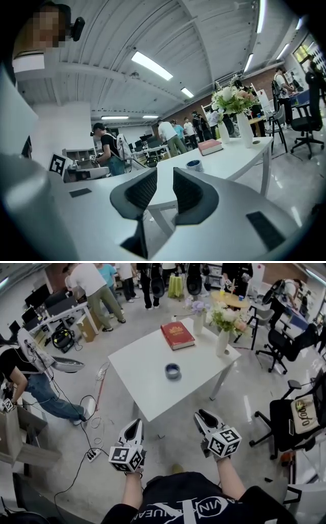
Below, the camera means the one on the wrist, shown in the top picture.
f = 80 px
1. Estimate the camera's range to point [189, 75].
2.51 m.
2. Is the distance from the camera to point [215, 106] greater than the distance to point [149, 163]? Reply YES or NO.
NO.
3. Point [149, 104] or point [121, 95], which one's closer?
Point [121, 95].
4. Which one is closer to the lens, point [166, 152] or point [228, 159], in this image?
Point [228, 159].
